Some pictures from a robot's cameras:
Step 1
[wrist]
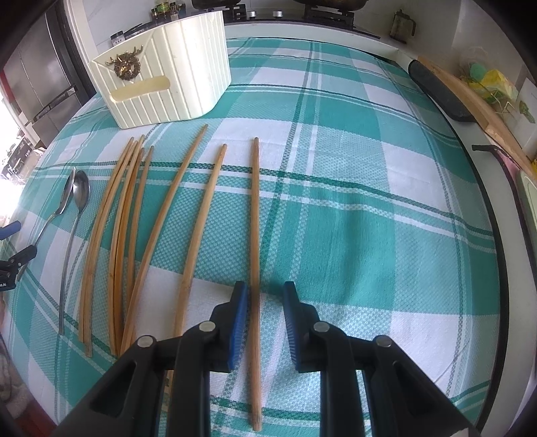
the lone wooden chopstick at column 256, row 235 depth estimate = 14.1 cm
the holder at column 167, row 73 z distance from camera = 14.4 cm
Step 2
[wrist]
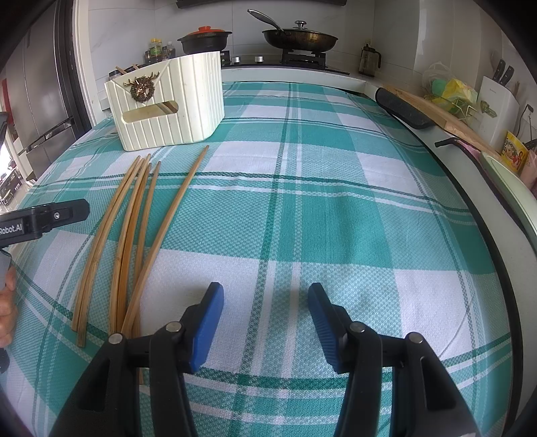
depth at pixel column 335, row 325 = 7.5 cm
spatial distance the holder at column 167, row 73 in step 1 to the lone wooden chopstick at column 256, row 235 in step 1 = 18.7 cm
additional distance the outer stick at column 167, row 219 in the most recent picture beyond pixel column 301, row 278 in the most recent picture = 3.1 cm
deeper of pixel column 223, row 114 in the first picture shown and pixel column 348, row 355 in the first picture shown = pixel column 223, row 114 in the first picture shown
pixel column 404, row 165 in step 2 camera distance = 22.6 cm
